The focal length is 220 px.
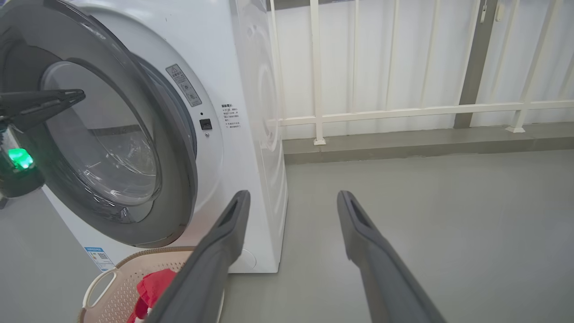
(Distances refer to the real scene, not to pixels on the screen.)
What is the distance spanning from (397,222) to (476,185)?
396mm

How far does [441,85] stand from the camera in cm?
115.8

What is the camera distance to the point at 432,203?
2.576 feet

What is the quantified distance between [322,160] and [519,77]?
1.094 m

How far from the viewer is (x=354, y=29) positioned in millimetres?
1048

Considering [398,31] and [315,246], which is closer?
[315,246]

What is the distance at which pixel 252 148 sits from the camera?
1.425 ft

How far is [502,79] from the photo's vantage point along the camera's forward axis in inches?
42.58

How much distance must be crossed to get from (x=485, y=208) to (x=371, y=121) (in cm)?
70.7

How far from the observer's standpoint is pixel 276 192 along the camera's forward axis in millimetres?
633

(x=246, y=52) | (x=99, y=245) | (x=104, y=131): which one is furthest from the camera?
(x=99, y=245)

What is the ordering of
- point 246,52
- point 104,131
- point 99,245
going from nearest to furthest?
point 246,52, point 104,131, point 99,245

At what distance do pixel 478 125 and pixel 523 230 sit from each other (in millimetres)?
816

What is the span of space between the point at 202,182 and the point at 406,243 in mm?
594

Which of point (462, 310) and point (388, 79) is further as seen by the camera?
point (388, 79)

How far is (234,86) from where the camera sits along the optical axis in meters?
0.387

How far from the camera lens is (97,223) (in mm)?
506

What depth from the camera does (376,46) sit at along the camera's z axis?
3.581 feet

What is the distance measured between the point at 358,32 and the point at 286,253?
1034 millimetres

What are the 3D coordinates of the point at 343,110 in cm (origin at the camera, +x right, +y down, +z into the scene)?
(32.2, -27.3, 123.3)

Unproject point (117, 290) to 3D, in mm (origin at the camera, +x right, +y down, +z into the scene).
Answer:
(-407, 317, 516)

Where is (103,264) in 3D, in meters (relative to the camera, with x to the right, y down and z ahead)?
(-0.545, 0.314, 0.639)

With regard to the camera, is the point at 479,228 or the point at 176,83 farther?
the point at 479,228
